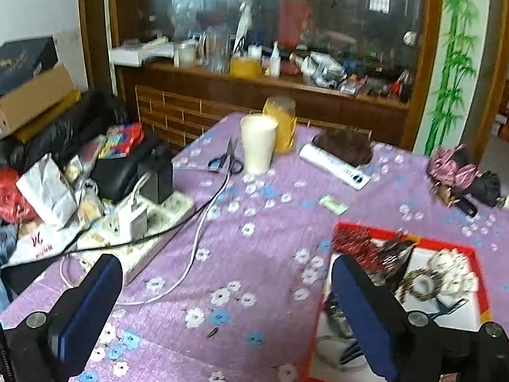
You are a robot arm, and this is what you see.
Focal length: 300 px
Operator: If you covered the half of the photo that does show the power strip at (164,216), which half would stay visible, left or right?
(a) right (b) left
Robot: a
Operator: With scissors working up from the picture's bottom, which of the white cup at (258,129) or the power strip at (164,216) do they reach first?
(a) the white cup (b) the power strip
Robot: b
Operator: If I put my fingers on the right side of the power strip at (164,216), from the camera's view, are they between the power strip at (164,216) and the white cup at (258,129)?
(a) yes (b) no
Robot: a
